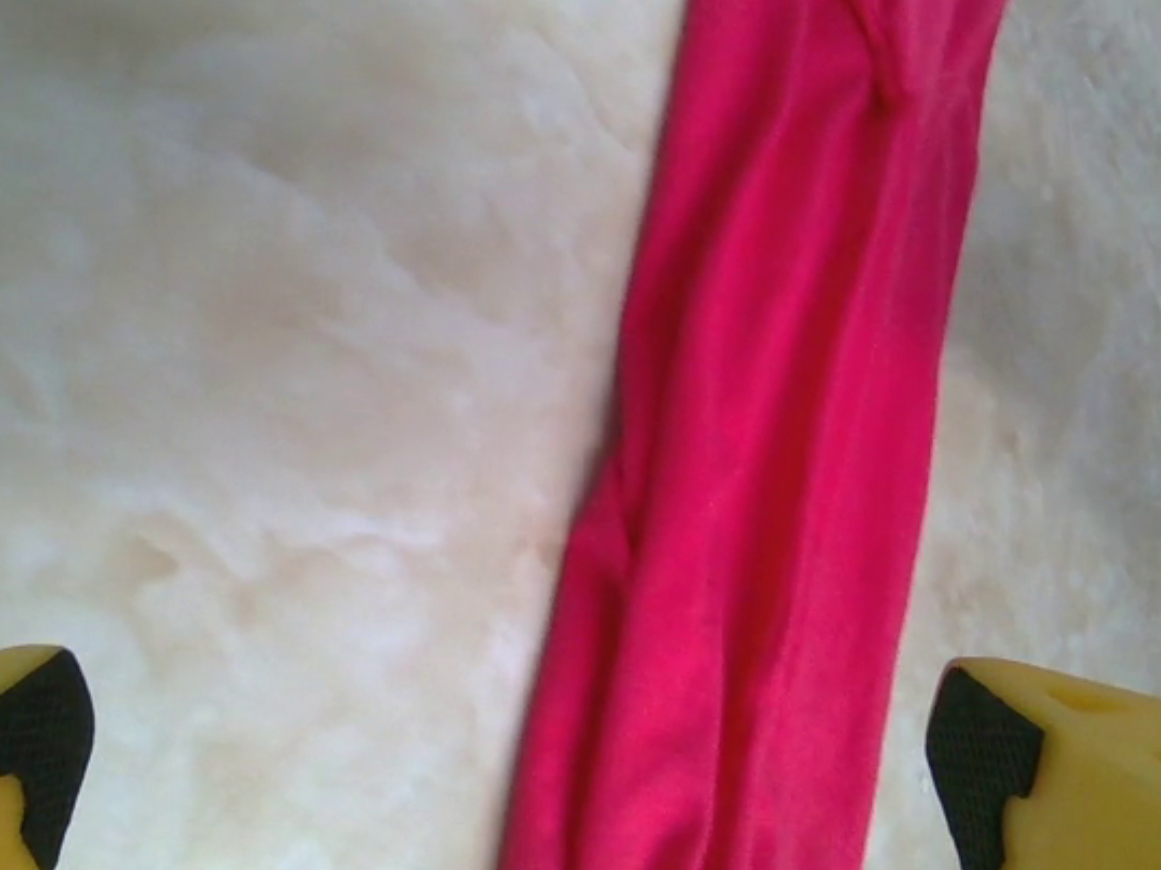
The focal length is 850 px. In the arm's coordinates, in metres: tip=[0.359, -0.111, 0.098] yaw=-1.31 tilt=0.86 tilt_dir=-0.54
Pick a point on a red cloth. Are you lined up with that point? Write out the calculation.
Red cloth: pixel (698, 756)
Spot straight below the gripper: (221, 603)
Error right in the image ≈ 0.112 m
Error up in the image ≈ -0.044 m
Image right, in the arm's axes = (cos(yaw), sin(yaw)) = (cos(-1.31), sin(-1.31)) = (0.258, -0.966)
Image up, in the arm's axes = (-sin(yaw), cos(yaw)) = (0.966, 0.258)
Move = error right × image right + error up × image up = 0.112 × (0.258, -0.966) + (-0.044) × (0.966, 0.258) = (-0.014, -0.120) m
New position = tip + move = (0.359, -0.111) + (-0.014, -0.120) = (0.345, -0.231) m
Length of the move = √((-0.014)² + (-0.120)²) = 0.121 m
Lined up (within 0.02 m)? 0.121 ≥ 0.02, so no
